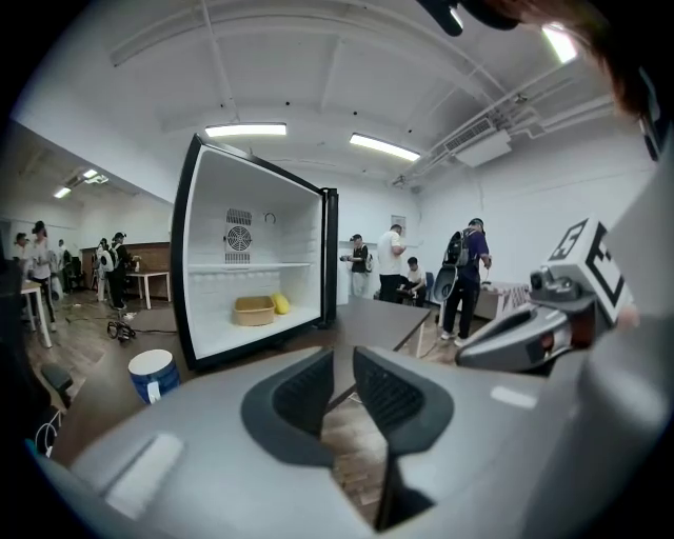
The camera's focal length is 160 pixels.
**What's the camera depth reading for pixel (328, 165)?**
~3.21 m.

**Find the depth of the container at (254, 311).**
~0.39 m.

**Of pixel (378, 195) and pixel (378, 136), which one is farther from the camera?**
Pixel (378, 195).

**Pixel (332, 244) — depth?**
~0.54 m.

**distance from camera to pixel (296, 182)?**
~0.43 m.

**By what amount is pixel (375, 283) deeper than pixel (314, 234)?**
~3.12 m.

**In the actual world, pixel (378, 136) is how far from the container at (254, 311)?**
~3.39 m.

